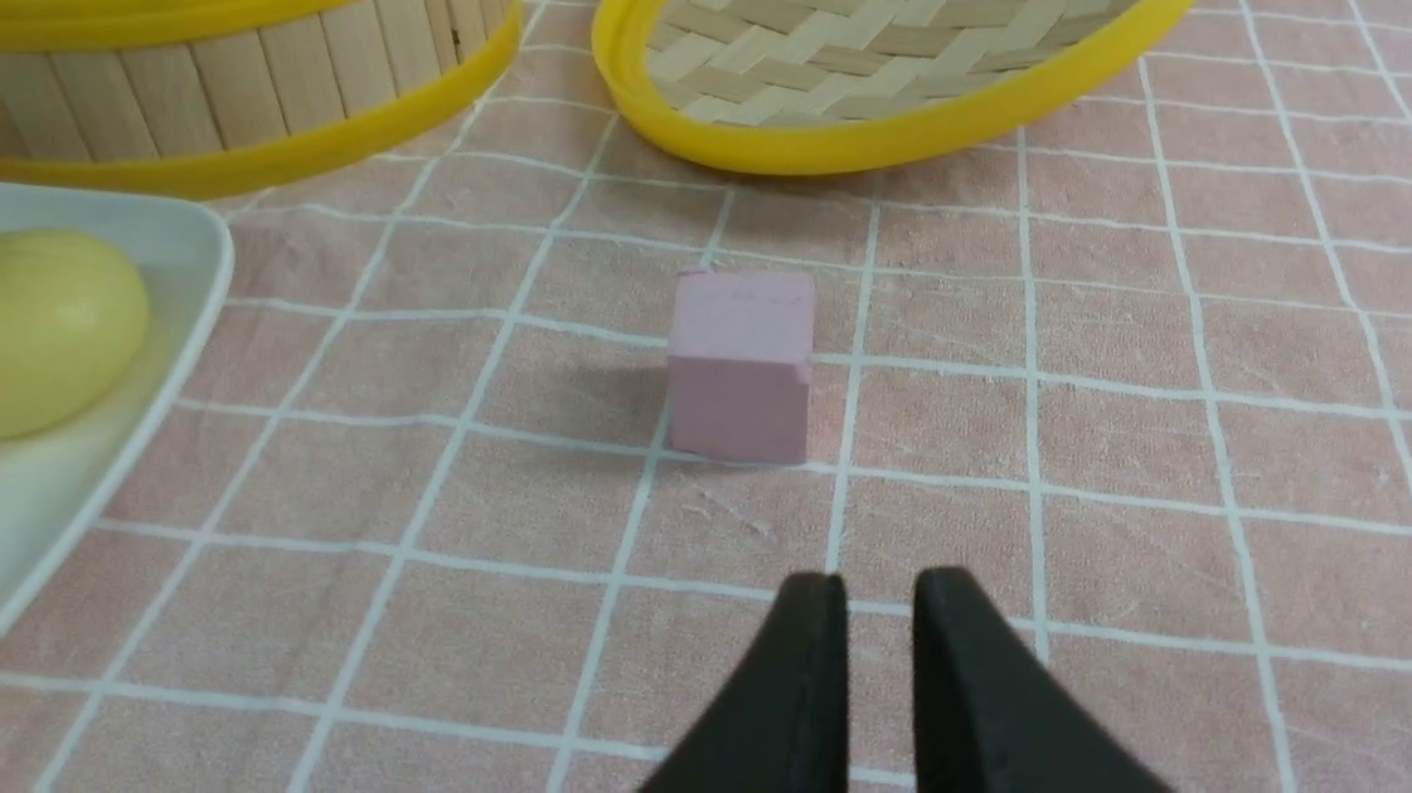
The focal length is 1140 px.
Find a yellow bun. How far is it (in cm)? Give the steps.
Position in the image: (76, 306)
Edge pixels: (74, 232), (74, 413)
Size in the image = 413 - 232 = 181 px
True size ≈ 4.5 cm
Distance = focal length × true size / size in the image = 1140 × 4.5 / 181 = 28.3 cm
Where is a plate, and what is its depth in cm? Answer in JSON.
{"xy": [64, 467], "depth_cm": 27.1}
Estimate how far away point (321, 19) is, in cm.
35.6
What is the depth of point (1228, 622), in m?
0.263
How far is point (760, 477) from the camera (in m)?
0.290
